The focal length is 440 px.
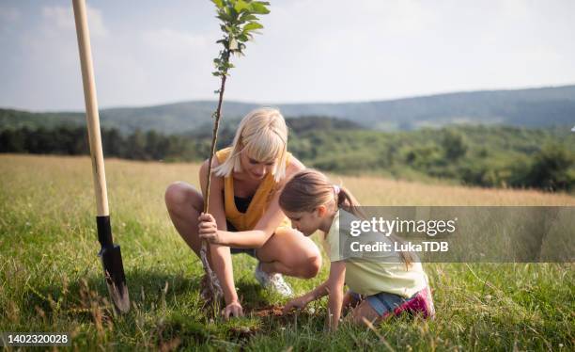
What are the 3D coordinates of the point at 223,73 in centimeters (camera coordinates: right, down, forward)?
(-33, -53, 226)

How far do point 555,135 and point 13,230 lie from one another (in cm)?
4108

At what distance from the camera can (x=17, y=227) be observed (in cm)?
437

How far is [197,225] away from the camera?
3229mm

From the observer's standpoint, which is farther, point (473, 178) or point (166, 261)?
point (473, 178)

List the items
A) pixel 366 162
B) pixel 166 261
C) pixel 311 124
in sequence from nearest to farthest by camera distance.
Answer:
pixel 166 261 → pixel 366 162 → pixel 311 124

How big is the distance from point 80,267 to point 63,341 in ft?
3.96

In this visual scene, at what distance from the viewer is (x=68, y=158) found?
15828 millimetres

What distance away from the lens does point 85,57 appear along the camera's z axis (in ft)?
8.26

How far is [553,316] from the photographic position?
281 cm

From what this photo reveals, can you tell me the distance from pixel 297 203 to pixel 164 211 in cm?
353

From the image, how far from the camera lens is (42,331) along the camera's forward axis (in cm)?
229

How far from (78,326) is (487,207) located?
5455 millimetres

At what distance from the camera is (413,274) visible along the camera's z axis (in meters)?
2.71

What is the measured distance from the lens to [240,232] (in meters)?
2.78

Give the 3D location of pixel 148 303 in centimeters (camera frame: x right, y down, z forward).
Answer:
(-94, 87, 296)

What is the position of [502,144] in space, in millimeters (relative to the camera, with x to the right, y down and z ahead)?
(24978, -3662, 50625)

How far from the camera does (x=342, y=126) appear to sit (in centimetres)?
7225

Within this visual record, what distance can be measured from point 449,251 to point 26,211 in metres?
4.58

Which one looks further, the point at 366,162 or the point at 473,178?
the point at 366,162

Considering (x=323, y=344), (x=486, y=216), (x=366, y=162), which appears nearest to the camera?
(x=323, y=344)

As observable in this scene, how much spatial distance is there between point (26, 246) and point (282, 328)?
264cm

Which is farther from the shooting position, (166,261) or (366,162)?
(366,162)
